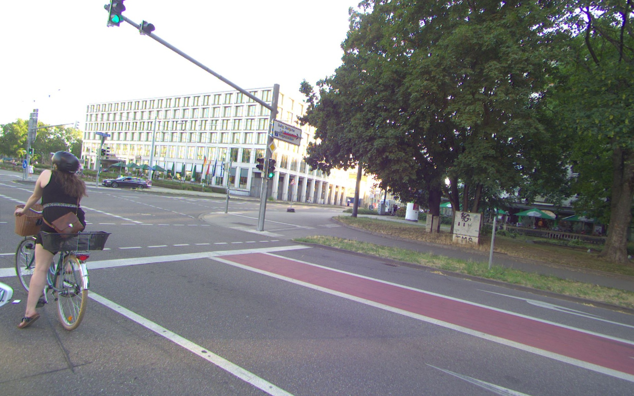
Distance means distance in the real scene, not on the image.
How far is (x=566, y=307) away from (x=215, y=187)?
2470 inches

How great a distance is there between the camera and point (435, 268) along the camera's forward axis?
9.86 meters

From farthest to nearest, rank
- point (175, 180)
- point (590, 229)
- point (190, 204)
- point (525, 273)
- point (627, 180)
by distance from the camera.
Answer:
point (175, 180) > point (590, 229) > point (190, 204) > point (627, 180) > point (525, 273)

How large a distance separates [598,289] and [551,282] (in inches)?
48.2

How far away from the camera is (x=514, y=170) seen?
12743mm

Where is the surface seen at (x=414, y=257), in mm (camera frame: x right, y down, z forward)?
(3205, 1632, 10821)

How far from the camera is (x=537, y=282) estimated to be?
888 cm

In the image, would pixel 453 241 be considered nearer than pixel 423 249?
No

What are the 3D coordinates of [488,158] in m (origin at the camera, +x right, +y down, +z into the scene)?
(6.58, -1.80, 12.57)

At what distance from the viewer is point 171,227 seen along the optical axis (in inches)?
491

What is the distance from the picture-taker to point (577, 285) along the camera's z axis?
981 centimetres

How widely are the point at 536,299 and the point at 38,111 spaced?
45590 mm

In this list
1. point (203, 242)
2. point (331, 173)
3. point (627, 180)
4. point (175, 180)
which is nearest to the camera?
point (203, 242)

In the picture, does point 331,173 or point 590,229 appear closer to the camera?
point 331,173

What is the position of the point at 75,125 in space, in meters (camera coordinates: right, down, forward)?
(-23.10, -7.47, 31.04)

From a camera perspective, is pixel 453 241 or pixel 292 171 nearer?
pixel 453 241

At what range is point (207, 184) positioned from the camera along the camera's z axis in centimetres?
6852

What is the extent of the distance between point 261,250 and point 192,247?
1935 mm

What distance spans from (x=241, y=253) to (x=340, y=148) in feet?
35.6

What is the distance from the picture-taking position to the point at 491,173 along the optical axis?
1205 cm

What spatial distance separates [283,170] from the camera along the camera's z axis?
73.6m

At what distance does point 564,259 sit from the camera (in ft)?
46.3

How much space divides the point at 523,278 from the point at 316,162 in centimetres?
1243
